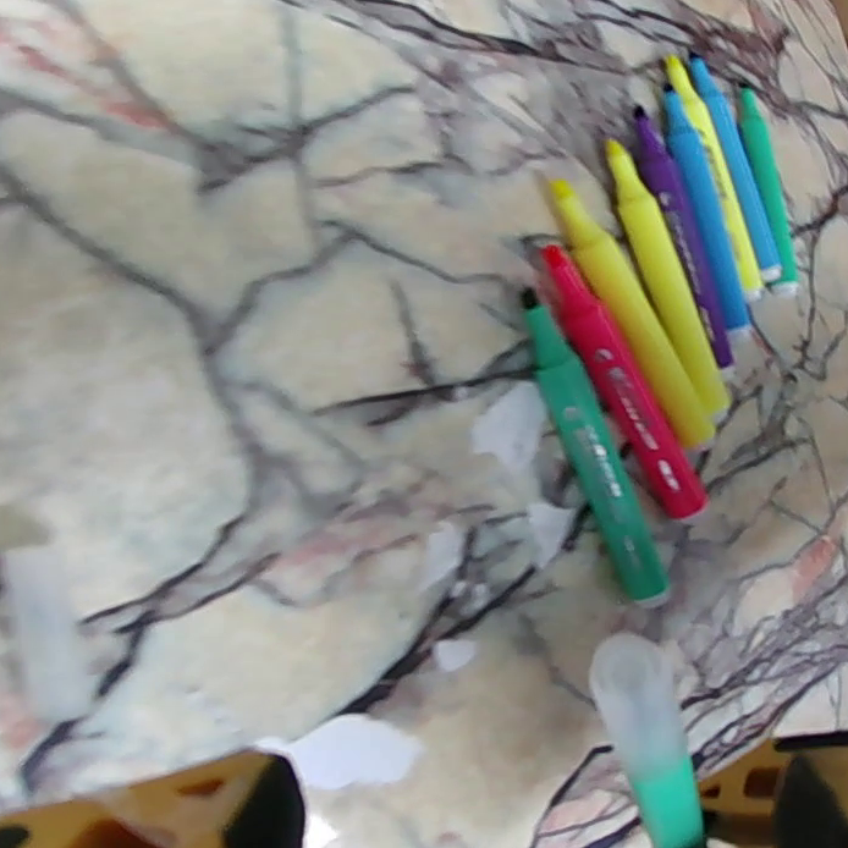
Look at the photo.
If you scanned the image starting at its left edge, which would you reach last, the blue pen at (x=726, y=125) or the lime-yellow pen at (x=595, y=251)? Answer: the blue pen
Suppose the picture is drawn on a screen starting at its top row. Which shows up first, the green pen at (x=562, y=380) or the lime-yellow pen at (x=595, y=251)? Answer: the lime-yellow pen
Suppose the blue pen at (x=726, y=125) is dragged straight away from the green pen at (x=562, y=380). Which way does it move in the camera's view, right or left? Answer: right
